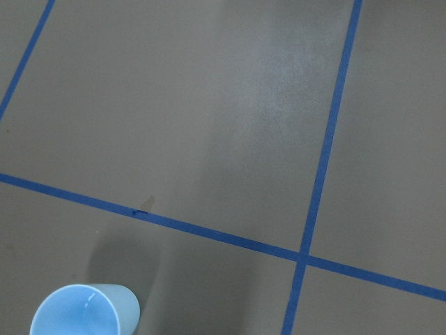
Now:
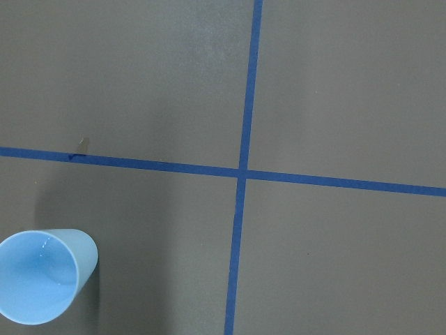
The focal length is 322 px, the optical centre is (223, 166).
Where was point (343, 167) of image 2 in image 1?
[418, 271]
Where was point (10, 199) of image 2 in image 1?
[70, 243]
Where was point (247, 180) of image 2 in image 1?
[307, 266]
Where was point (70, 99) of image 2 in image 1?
[145, 157]
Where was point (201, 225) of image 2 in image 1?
[250, 307]
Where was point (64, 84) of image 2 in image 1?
[143, 143]
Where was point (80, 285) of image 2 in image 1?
out of view
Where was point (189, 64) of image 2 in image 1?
[263, 139]
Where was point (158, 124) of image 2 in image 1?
[223, 193]
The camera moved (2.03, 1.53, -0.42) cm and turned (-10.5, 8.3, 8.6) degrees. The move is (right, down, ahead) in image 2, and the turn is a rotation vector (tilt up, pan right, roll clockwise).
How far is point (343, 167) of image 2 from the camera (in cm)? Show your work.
Same point in image 1: (418, 271)
Lens distortion: small
Without the rotation = (418, 271) rotated by (10.5, -8.3, -8.6) degrees = (362, 180)
Parallax in x = 362 - 343 = 19 px
Pixels from centre = 362 - 223 = 139 px
Depth = (focal length * move right - pixels from centre * move ahead) / parallax = (322 * 2.03 - 139 * (-0.42)) / 19 = (653.66 - (-58.38)) / 19 = 712.04 / 19 = 37.5 cm
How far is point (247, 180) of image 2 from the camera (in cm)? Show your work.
Same point in image 1: (307, 266)
Lens distortion: small
Without the rotation = (307, 266) rotated by (10.5, -8.3, -8.6) degrees = (265, 193)
Parallax in x = 265 - 247 = 18 px
Pixels from centre = 265 - 223 = 42 px
Depth = (focal length * move right - pixels from centre * move ahead) / parallax = (322 * 2.03 - 42 * (-0.42)) / 18 = (653.66 - (-17.64)) / 18 = 671.3 / 18 = 37.3 cm
